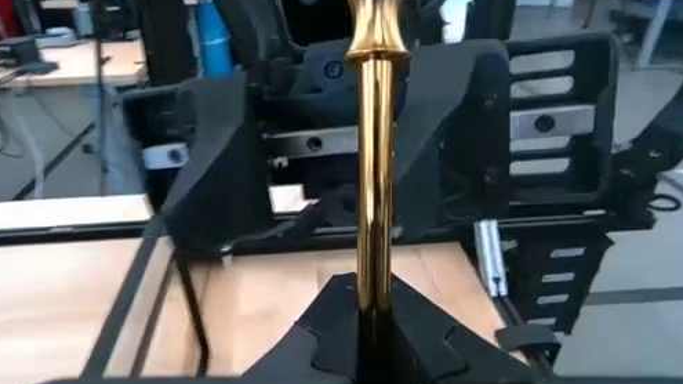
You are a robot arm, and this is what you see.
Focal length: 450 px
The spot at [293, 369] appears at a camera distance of 6.0 centimetres.
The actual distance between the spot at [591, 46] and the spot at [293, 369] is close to 14.7 centimetres.
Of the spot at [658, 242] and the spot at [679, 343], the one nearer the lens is the spot at [679, 343].
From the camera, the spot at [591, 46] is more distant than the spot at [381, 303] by 6.8 centimetres.
